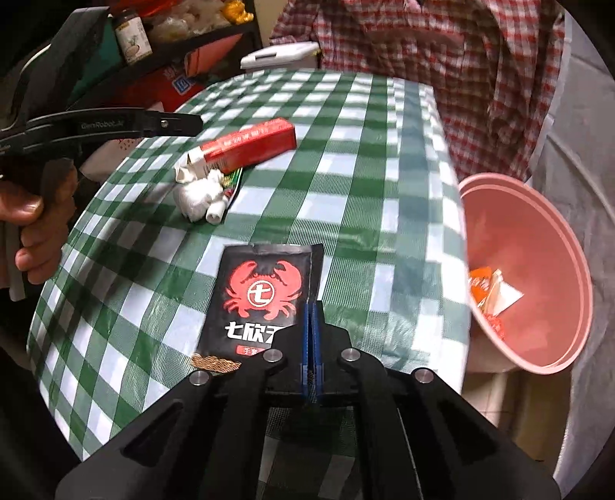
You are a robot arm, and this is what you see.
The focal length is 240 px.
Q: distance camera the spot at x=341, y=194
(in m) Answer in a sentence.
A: Looking through the camera, the spot at x=341, y=194 is about 0.180 metres away.
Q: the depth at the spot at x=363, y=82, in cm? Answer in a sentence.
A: The spot at x=363, y=82 is at a depth of 33.1 centimetres.
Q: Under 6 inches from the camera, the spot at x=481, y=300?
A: no
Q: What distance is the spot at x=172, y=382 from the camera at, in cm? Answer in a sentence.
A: In this image, the depth of the spot at x=172, y=382 is roughly 11.3 centimetres.
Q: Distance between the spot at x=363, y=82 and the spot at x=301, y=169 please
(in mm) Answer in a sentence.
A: The spot at x=363, y=82 and the spot at x=301, y=169 sit about 279 millimetres from each other.
